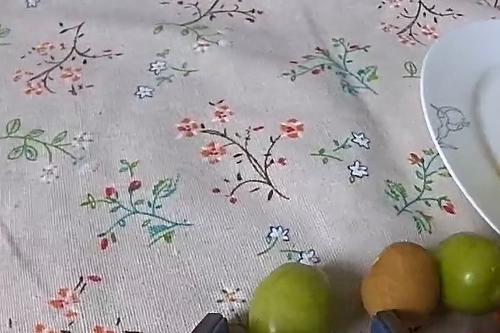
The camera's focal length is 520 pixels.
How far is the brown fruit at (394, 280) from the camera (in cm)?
18.0
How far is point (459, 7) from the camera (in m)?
0.310
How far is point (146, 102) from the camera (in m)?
0.230
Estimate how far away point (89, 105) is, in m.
0.224
